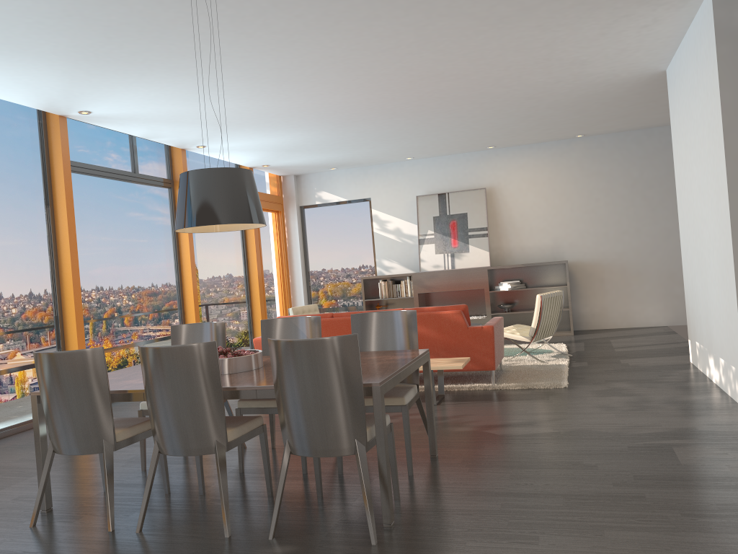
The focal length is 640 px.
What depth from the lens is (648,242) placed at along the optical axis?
1019 centimetres

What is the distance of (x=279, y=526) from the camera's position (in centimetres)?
325

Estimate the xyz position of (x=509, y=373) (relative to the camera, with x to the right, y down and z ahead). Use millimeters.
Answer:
(1515, 1100, 6907)

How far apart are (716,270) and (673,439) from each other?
1829mm

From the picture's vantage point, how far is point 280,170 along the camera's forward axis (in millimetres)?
11240

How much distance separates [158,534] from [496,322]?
13.4 ft

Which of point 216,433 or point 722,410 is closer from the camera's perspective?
point 216,433

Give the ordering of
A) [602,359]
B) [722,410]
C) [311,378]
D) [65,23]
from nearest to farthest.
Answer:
1. [311,378]
2. [65,23]
3. [722,410]
4. [602,359]

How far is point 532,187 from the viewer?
421 inches

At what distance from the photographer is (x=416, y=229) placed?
11.3 m

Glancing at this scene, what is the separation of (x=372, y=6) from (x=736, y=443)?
12.4 feet

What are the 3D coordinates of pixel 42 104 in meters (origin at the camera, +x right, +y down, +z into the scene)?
(-3.21, -1.63, 6.27)

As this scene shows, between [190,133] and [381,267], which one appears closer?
[190,133]

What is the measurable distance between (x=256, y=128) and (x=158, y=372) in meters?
5.25

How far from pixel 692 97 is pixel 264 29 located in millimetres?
3785

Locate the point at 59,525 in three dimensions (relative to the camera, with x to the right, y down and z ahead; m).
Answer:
(-1.71, 1.40, 3.53)

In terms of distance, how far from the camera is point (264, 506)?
11.7 ft

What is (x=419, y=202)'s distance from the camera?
11120mm

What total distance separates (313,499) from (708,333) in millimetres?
4130

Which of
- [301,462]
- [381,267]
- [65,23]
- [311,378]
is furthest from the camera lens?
[381,267]

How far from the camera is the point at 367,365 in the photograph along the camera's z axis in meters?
3.72

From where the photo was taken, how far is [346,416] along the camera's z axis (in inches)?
120

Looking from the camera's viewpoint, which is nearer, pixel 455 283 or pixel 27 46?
pixel 27 46
